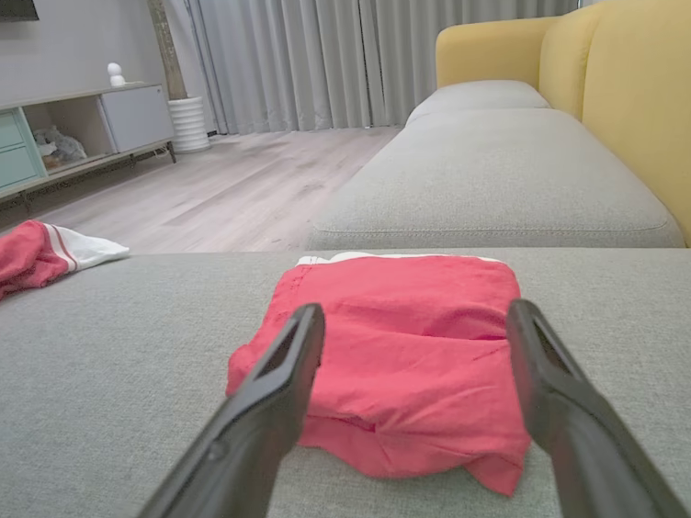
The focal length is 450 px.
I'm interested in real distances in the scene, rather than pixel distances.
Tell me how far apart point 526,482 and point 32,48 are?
3.205 meters

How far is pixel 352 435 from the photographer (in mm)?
214

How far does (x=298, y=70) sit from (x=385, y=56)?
2.320 feet

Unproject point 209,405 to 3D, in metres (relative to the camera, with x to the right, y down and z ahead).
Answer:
(-0.081, 0.088, 0.282)

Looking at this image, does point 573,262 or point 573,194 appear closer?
point 573,262

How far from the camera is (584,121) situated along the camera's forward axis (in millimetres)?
1350

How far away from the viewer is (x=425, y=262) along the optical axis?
30.7cm

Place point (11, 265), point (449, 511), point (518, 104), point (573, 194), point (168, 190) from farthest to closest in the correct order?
point (168, 190)
point (518, 104)
point (573, 194)
point (11, 265)
point (449, 511)

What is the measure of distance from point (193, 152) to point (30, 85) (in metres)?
1.000

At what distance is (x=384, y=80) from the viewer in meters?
3.550

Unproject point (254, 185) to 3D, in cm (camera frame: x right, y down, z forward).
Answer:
(-44.6, -37.0, 238.7)

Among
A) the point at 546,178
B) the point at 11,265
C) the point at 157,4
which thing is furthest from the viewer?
the point at 157,4

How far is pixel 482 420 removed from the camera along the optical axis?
0.647 ft

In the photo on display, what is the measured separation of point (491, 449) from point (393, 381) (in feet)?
0.180

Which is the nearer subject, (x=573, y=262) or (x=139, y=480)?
(x=139, y=480)

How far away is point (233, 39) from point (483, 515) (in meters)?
4.119

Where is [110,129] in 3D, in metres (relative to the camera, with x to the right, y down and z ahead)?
(-1.249, -0.691, 2.644)

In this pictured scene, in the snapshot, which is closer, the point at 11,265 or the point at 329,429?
the point at 329,429

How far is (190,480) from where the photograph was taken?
6.4 cm

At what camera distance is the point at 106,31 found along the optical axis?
3.048m

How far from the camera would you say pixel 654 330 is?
28.3 cm

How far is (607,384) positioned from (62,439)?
32.0 centimetres

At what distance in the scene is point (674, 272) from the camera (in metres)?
0.359
